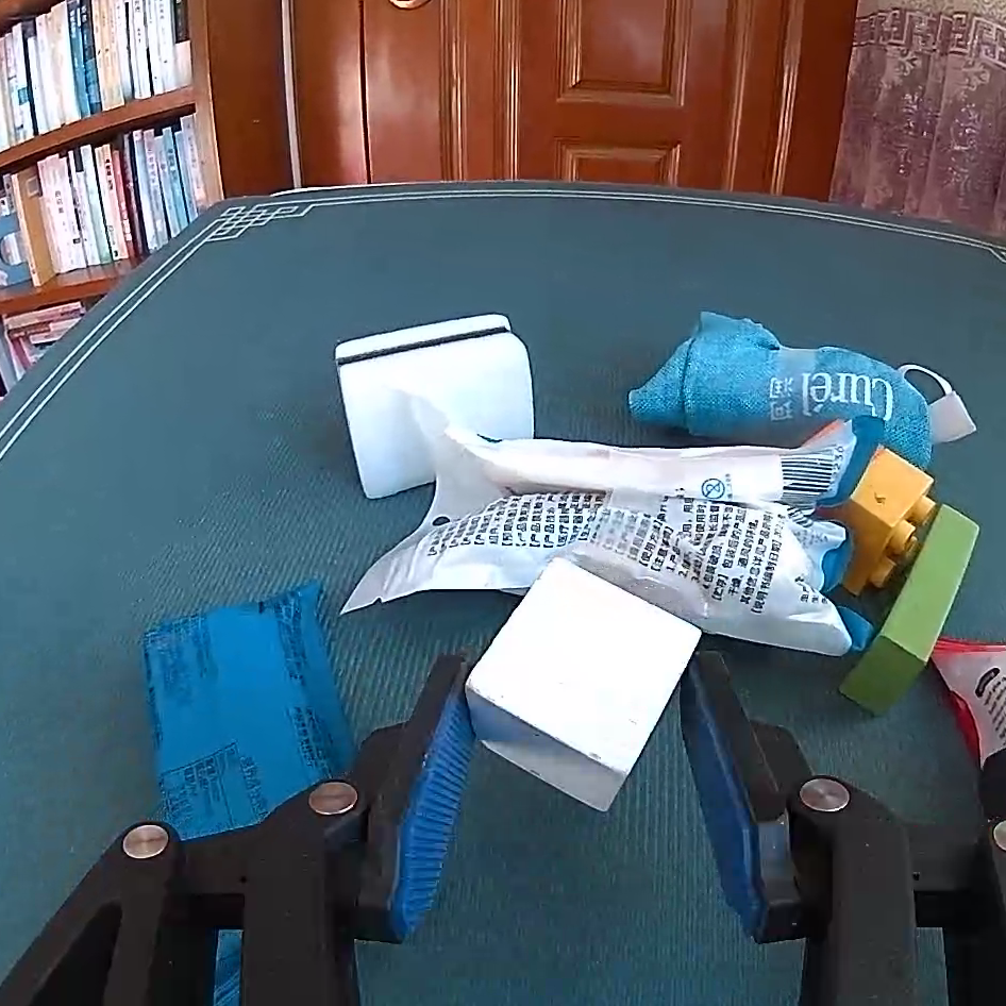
**Scanning the image like a line of Arabic text, which would you come to first, the green block @ <901, 648> or the blue pouch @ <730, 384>? Return JSON.**
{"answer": "the green block"}

**If this photo were flipped vertically, which side of the blue pouch would the green block @ <901, 648> appear on, right or left? Return JSON.**
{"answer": "right"}

